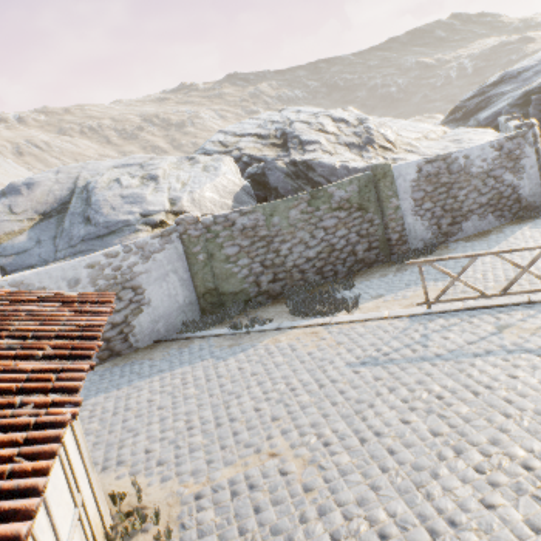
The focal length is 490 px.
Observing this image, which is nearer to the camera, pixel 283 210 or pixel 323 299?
pixel 323 299

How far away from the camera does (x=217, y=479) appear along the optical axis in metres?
7.91

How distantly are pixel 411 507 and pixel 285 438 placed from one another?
101 inches

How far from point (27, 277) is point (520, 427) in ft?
37.9

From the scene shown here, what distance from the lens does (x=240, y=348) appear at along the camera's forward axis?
495 inches

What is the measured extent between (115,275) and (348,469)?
9.02m

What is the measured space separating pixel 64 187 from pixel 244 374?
1230cm

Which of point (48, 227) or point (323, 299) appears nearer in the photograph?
point (323, 299)

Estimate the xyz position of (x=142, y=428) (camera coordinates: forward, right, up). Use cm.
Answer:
(1005, -240, -293)

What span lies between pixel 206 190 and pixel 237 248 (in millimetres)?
3211

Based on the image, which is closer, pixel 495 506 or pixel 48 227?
pixel 495 506

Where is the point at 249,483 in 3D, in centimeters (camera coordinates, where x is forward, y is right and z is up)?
(763, -28, -299)

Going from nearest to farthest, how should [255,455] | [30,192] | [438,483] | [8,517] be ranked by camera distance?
1. [8,517]
2. [438,483]
3. [255,455]
4. [30,192]

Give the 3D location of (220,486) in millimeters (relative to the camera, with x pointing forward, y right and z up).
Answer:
(7753, -710, -3073)

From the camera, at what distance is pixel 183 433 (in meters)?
9.47

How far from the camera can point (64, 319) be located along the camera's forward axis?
586 centimetres

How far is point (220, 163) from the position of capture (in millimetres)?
19037

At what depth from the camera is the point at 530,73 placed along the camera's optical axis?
30305 mm

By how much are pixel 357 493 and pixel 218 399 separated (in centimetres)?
415

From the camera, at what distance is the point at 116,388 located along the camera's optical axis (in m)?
12.3

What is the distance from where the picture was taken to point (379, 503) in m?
6.54

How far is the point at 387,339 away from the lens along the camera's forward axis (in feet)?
35.5

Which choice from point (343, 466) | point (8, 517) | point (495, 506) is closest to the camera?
point (8, 517)
